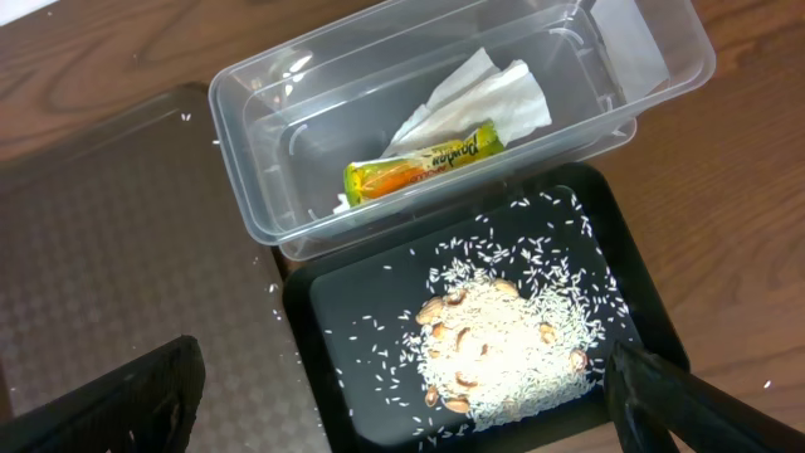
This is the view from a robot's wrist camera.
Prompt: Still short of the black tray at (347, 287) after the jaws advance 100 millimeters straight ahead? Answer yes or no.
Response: Yes

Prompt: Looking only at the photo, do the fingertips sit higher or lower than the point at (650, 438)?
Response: Higher

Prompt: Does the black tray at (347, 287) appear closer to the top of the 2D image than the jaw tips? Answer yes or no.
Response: Yes

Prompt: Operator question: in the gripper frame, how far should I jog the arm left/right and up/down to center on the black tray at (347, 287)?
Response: Left: 46 millimeters, down: 126 millimeters

